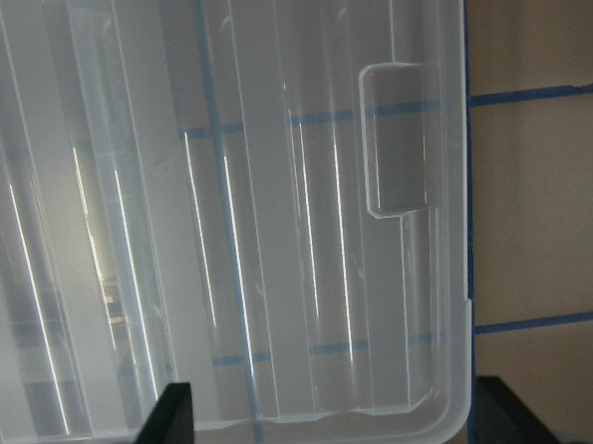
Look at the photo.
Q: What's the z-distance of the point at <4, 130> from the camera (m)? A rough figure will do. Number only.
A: 0.43
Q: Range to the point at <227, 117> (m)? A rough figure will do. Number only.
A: 0.44
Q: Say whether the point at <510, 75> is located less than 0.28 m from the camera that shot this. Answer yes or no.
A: no
